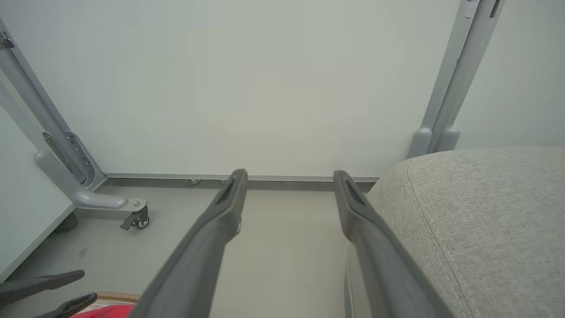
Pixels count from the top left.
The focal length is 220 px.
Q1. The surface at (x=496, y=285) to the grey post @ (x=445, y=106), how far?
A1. Around 440 mm

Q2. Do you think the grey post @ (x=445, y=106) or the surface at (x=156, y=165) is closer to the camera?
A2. The grey post @ (x=445, y=106)

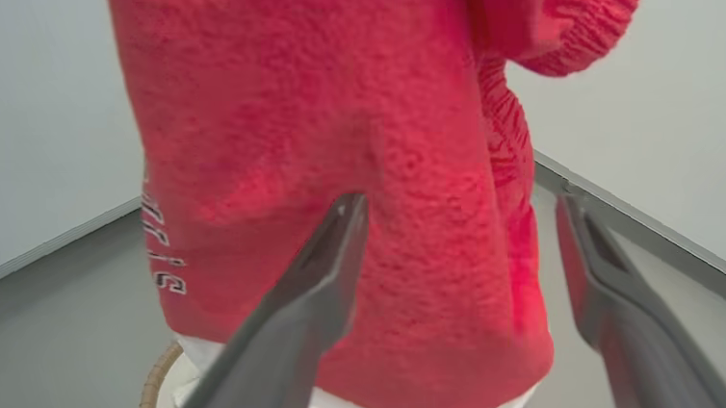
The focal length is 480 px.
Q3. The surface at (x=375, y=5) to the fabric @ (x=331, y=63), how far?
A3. Around 17 mm

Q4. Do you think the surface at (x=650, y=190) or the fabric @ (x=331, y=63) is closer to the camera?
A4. The fabric @ (x=331, y=63)

